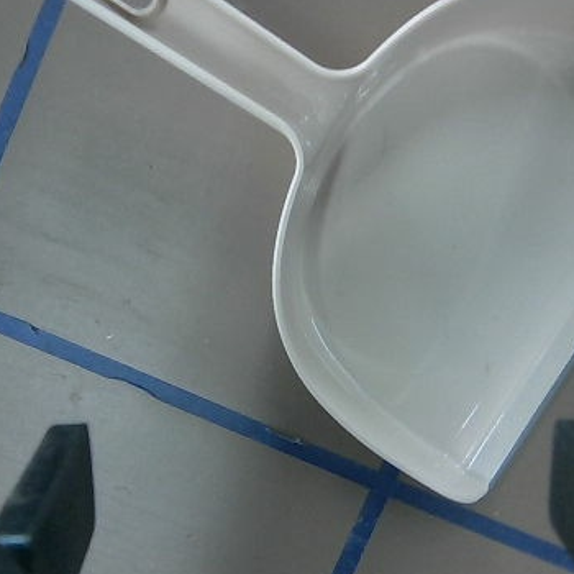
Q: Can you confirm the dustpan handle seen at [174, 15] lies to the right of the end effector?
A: No
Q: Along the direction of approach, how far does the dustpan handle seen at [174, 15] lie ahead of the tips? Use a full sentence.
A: The dustpan handle seen at [174, 15] lies ahead of the gripper tips, along the gripper axis, by 18.4 centimetres.
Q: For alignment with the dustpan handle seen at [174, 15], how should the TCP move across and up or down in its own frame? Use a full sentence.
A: The alignment correction needed for the dustpan handle seen at [174, 15] in gripper coordinates is 5.4 centimetres to the left and 9.8 centimetres up.
